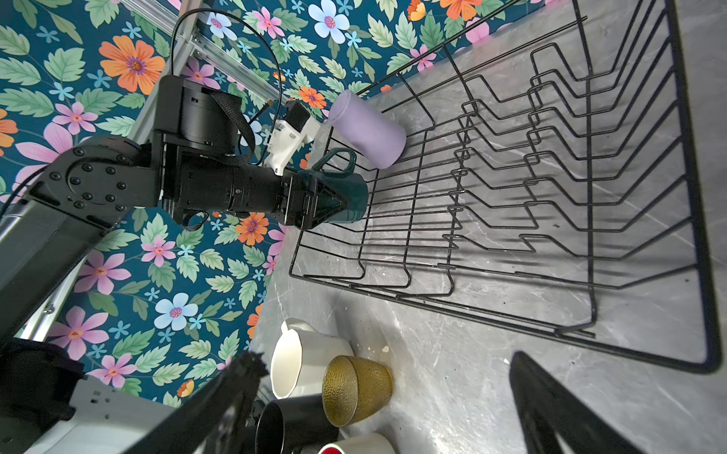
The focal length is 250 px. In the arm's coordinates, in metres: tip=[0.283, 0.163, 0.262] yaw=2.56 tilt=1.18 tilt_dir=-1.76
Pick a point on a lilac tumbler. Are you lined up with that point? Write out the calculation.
Lilac tumbler: at (365, 129)
Spot straight below the gripper: (553, 377)
Offset right in the image ≈ -0.140 m
Offset up in the image ≈ 0.341 m
Image right, in the arm's axes = (cos(yaw), sin(yaw)) = (cos(2.56), sin(2.56)) = (-0.836, 0.549)
Image up, in the arm's axes = (-sin(yaw), cos(yaw)) = (-0.549, -0.836)
Move = offset right · image right + offset up · image up = -0.140 · (-0.836, 0.549) + 0.341 · (-0.549, -0.836) = (-0.070, -0.362) m
Goal = tip + move = (0.283, 0.163) + (-0.070, -0.362) = (0.213, -0.199) m
Length of the move = √((-0.070)² + (-0.362)²) = 0.369 m
Lined up (within 0.02 m)? 0.369 ≥ 0.02, so no
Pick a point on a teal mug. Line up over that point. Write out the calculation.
Teal mug: at (350, 193)
Spot straight below the gripper: (553, 377)
Offset right in the image ≈ -0.176 m
Offset up in the image ≈ 0.236 m
Image right, in the arm's axes = (cos(yaw), sin(yaw)) = (cos(2.56), sin(2.56)) = (-0.836, 0.549)
Image up, in the arm's axes = (-sin(yaw), cos(yaw)) = (-0.549, -0.836)
Move = offset right · image right + offset up · image up = -0.176 · (-0.836, 0.549) + 0.236 · (-0.549, -0.836) = (0.018, -0.294) m
Goal = tip + move = (0.283, 0.163) + (0.018, -0.294) = (0.301, -0.131) m
Length of the move = √(0.018² + (-0.294)²) = 0.295 m
Lined up already (within 0.02 m)? 0.295 ≥ 0.02, so no
